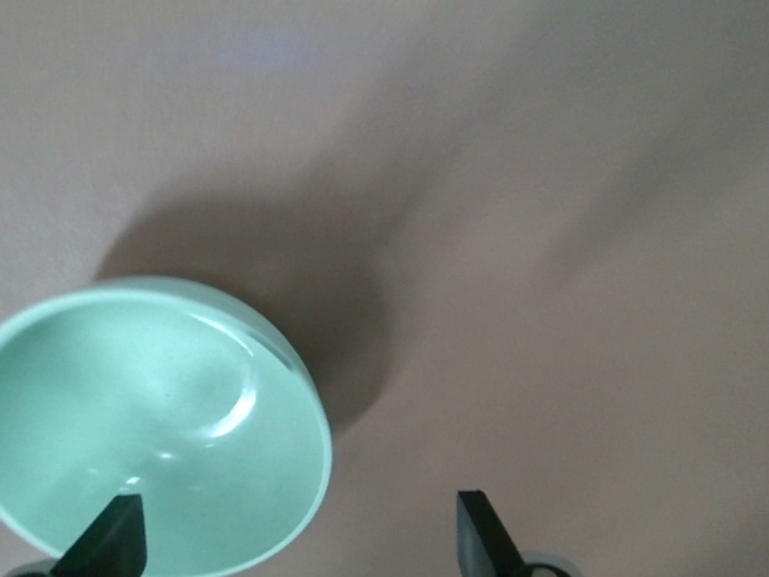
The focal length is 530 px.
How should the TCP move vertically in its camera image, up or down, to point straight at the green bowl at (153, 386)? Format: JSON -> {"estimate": "up"}
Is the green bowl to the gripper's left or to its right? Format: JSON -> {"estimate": "left"}
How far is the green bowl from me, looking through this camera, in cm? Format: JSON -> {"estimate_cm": 22.8}
